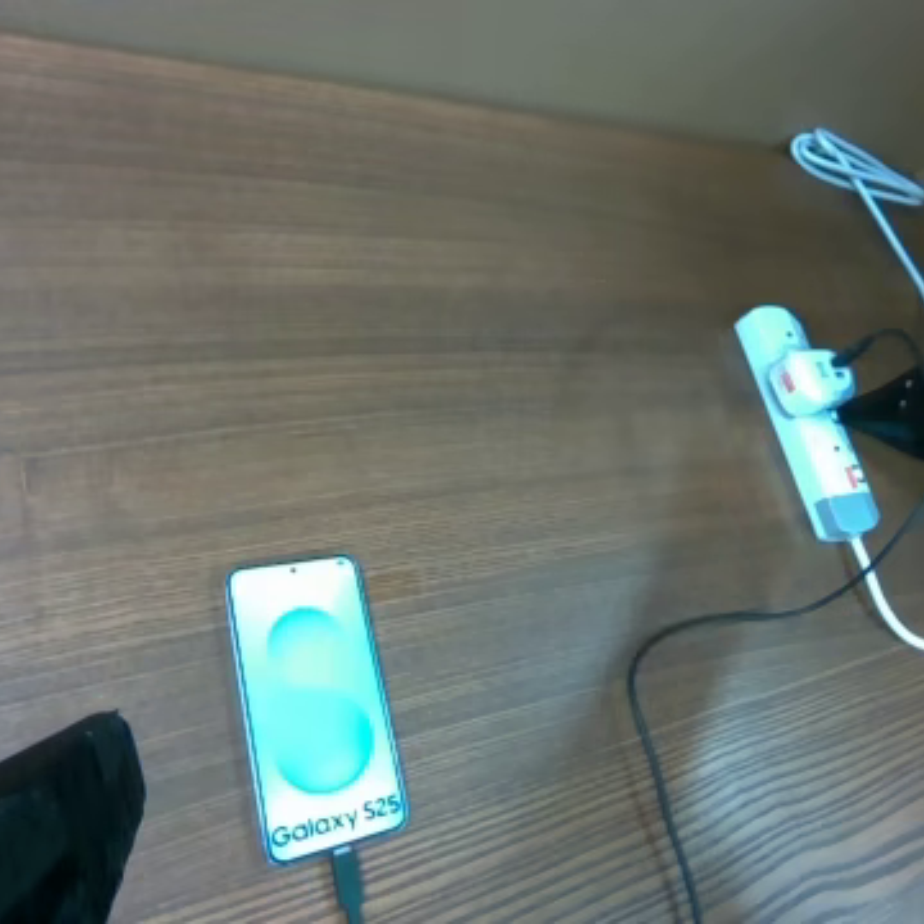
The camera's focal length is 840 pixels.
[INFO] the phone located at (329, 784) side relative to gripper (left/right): left
